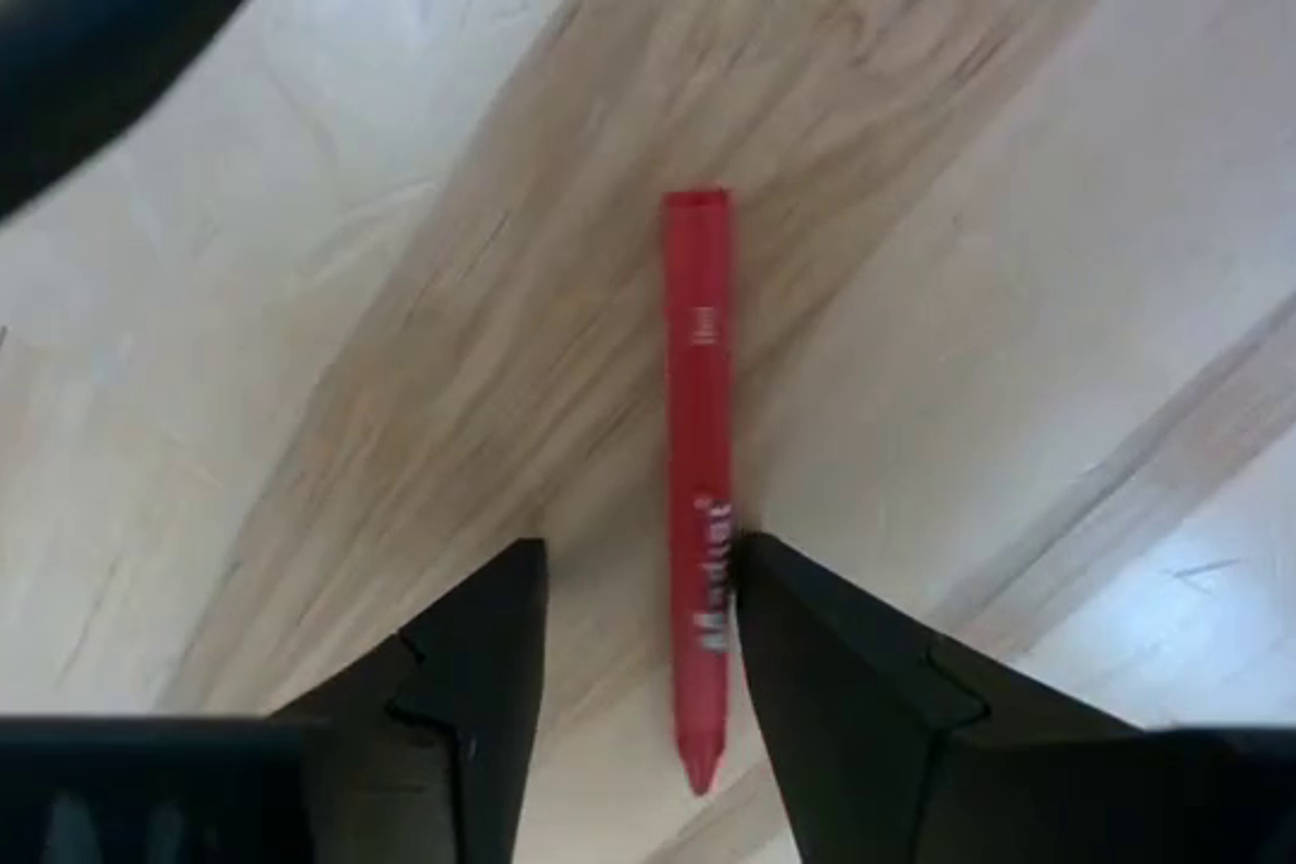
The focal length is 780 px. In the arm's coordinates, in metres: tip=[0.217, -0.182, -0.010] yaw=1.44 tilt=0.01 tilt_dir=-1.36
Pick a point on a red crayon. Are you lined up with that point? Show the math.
Red crayon: at (697, 481)
Where the gripper would land: (645, 565)
Error right in the image ≈ 0.005 m
Error up in the image ≈ 0.017 m
Image right, in the arm's axes = (cos(yaw), sin(yaw)) = (cos(1.44), sin(1.44)) = (0.130, 0.991)
Image up, in the arm's axes = (-sin(yaw), cos(yaw)) = (-0.991, 0.130)
Move = error right * image right + error up * image up = 0.005 * (0.130, 0.991) + 0.017 * (-0.991, 0.130) = (-0.016, 0.007) m
Target = tip + move = (0.217, -0.182) + (-0.016, 0.007) = (0.201, -0.175) m
Distance to move = sqrt((-0.016)^2 + 0.007^2) = 0.017 m
Lined up (within 0.02 m)? 0.017 < 0.02, so yes
